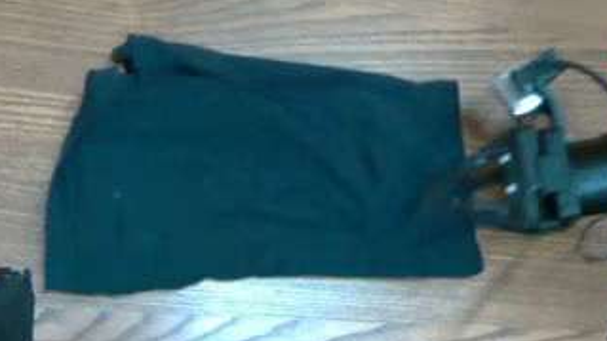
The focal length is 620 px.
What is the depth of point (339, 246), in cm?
49.8
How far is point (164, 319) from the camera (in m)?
0.45
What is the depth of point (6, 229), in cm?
44.9
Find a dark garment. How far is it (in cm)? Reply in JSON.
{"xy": [252, 168], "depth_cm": 49.7}
